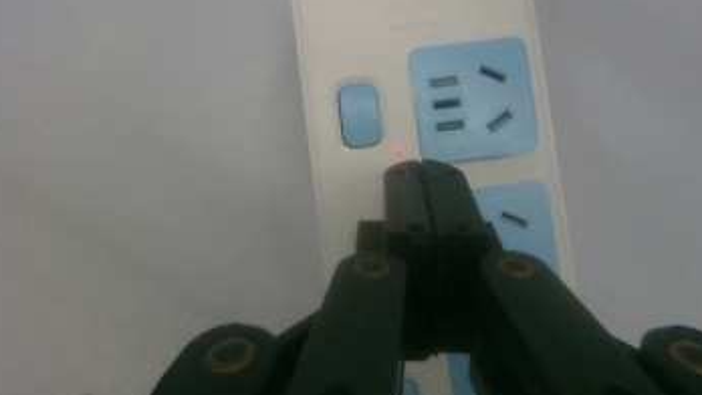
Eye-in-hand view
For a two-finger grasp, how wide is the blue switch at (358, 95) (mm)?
11 mm
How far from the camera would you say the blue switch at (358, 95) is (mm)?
126 mm
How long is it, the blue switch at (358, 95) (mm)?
18 mm
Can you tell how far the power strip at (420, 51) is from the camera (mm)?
127 mm
